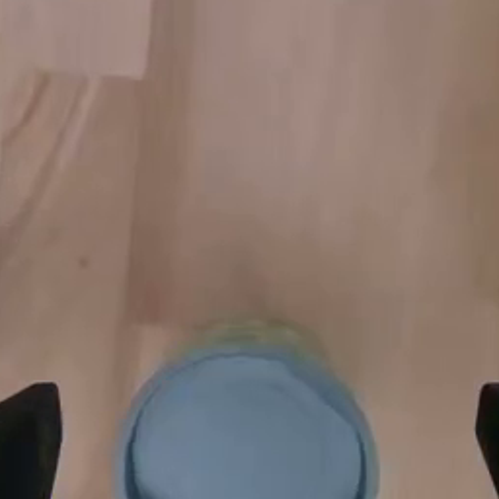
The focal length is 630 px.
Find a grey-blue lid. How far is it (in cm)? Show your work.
Position in the image: (248, 451)
Endpoints: (117, 472), (375, 472)
Span in the image = 375 - 117 = 258 px
Physical span ~ 6.2 cm
Distance = focal length * physical span / span in the image = 630 * 6.2 / 258 = 15.1 cm
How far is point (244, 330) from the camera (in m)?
0.201
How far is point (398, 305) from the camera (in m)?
0.201
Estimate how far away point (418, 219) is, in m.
0.198
